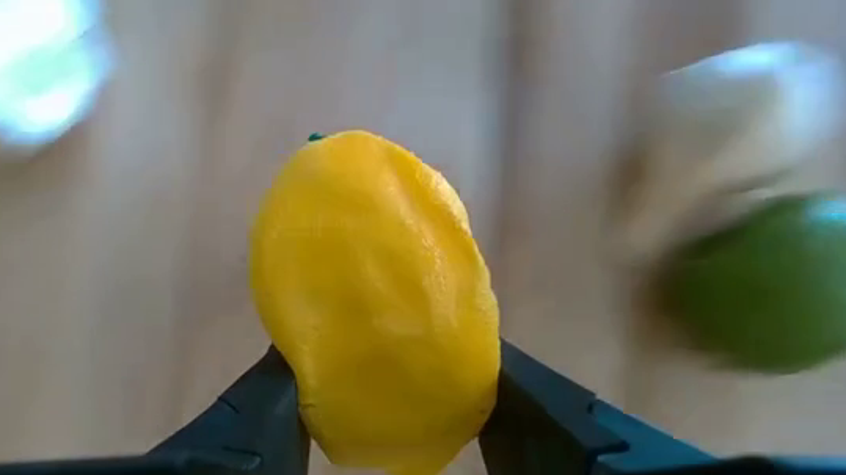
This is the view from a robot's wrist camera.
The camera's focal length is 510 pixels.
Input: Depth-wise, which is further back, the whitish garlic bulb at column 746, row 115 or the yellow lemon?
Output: the whitish garlic bulb
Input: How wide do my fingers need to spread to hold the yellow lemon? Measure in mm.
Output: approx. 38 mm
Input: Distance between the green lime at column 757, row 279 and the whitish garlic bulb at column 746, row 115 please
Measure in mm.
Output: approx. 42 mm
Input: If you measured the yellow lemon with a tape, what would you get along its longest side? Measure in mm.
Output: approx. 63 mm
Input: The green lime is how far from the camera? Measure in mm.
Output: approx. 127 mm
